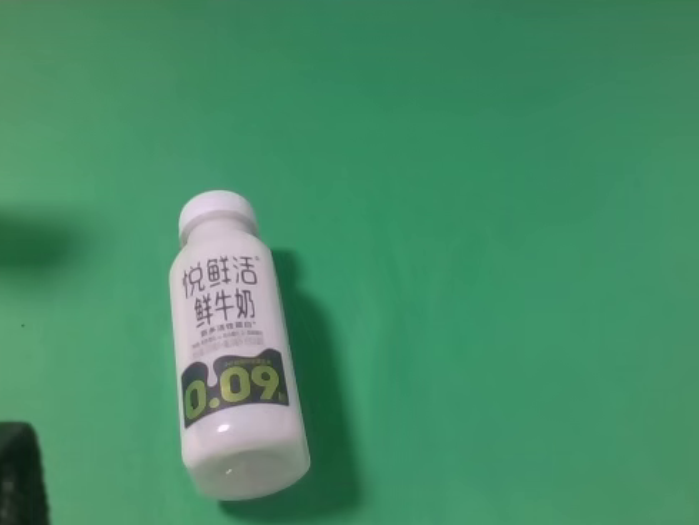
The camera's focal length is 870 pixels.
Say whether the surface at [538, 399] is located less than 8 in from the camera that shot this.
no
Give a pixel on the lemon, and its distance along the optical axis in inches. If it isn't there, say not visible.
not visible
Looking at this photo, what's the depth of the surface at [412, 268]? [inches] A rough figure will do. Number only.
19
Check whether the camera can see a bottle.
yes
